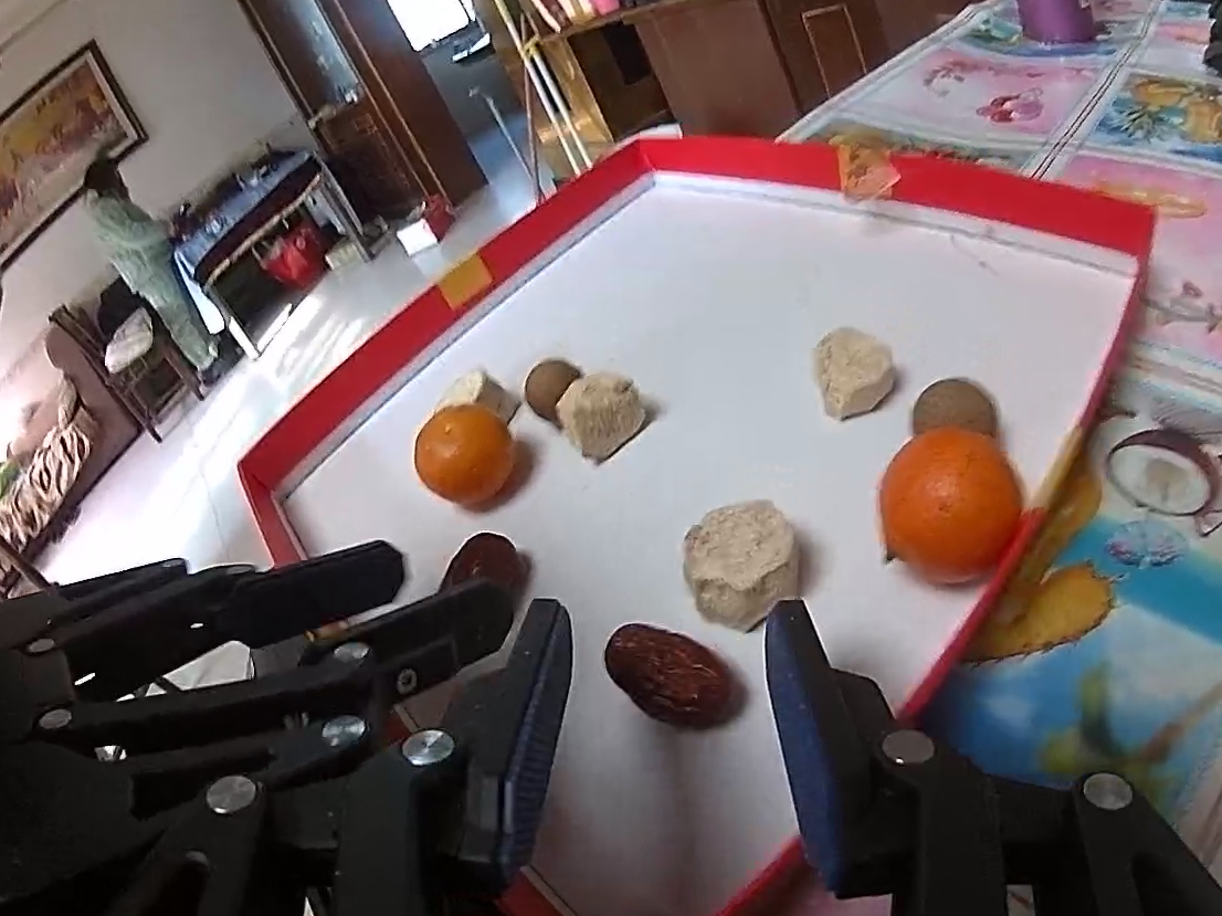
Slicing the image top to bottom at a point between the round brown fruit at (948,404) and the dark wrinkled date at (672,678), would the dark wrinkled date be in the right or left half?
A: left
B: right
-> A
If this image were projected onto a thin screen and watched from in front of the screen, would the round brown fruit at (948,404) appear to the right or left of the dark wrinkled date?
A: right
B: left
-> A
